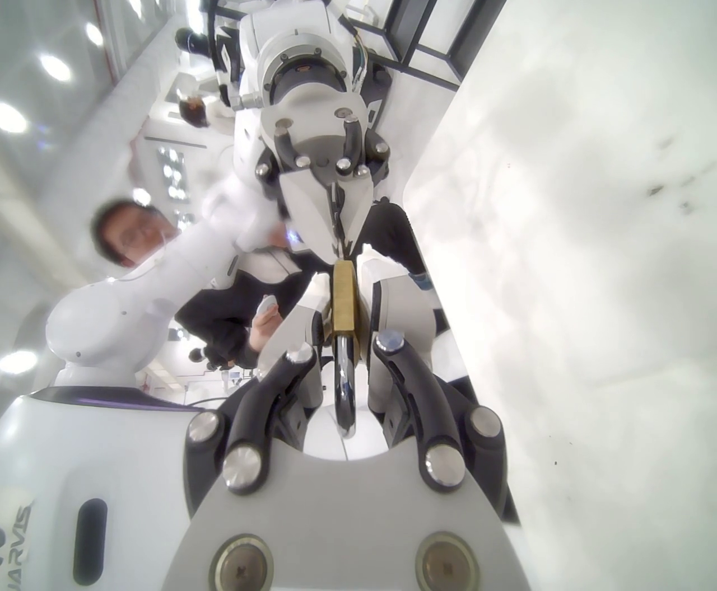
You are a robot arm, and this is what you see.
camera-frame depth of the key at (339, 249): 6 inches
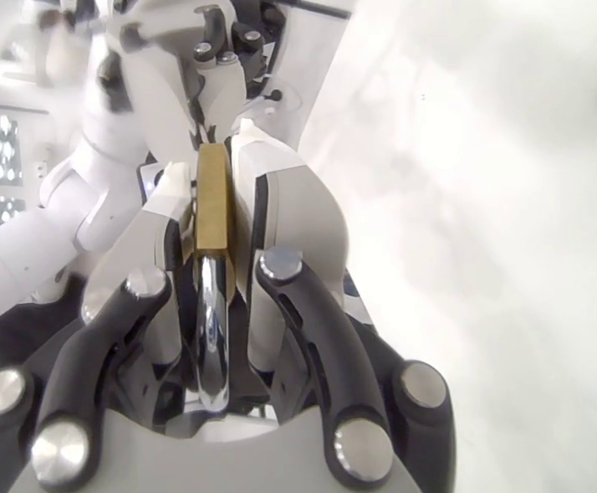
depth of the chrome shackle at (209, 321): 4 inches
